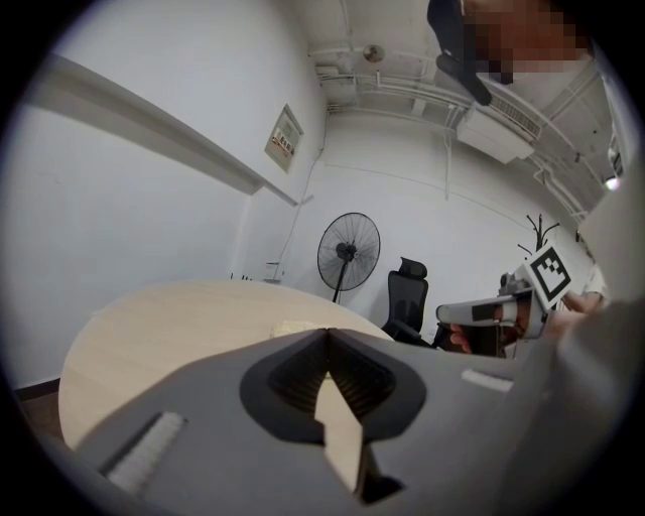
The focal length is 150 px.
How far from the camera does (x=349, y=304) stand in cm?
176.0

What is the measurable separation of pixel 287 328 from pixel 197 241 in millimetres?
936

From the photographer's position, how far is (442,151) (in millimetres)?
1467

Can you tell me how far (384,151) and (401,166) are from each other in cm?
30.5

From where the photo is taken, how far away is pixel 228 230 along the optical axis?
1113 mm

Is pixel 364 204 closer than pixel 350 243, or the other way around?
pixel 350 243

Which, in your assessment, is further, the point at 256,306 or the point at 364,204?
the point at 364,204

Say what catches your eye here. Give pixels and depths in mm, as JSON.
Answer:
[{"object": "standing fan", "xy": [347, 252], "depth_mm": 1415}]

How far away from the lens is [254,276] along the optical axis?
1466 millimetres

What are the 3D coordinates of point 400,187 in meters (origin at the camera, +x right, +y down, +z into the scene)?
(0.915, -0.812, 1.633)

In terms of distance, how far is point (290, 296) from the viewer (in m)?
0.76

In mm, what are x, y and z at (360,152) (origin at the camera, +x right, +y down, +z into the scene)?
(462, -1343, 1736)

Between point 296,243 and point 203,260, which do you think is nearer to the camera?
point 203,260

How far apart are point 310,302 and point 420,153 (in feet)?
7.20

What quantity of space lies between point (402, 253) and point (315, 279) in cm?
108.3

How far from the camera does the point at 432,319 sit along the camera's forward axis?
1526mm

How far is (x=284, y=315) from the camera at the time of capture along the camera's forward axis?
0.55 m

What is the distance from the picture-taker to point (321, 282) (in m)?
1.84
